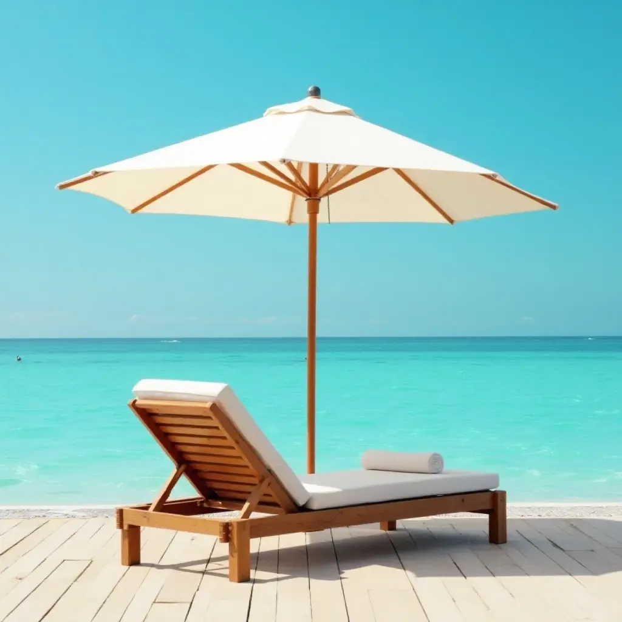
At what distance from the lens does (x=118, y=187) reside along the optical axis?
17.2 feet

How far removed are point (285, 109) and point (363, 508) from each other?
6.60 feet

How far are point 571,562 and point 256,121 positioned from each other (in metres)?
2.53

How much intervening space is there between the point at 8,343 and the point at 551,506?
66.5 metres

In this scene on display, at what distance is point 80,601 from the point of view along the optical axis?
11.5ft

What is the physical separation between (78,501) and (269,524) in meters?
5.04

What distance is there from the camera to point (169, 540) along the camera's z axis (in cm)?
471

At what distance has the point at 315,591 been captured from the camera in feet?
12.0

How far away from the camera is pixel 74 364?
3070 centimetres

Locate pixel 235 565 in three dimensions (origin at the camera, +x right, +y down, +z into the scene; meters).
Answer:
(-0.30, 1.00, 3.77)

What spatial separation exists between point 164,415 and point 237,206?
2285 millimetres

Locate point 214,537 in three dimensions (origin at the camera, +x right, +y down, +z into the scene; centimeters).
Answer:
(-49, 114, 479)

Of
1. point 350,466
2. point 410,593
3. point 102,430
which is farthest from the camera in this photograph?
point 102,430

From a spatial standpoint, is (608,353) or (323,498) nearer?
(323,498)

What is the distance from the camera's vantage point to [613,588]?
371 cm

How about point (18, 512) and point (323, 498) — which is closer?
point (323, 498)

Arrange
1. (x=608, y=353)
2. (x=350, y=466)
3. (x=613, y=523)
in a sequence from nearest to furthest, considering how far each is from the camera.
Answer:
(x=613, y=523), (x=350, y=466), (x=608, y=353)

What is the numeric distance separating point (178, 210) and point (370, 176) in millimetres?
1198

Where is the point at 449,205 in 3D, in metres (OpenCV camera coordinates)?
(0.84, -0.64, 5.76)

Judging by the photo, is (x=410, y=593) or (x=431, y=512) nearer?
(x=410, y=593)

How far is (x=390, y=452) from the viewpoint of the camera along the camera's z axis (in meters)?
4.76

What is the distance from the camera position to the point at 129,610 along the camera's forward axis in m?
3.36

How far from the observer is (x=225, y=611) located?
11.0 feet
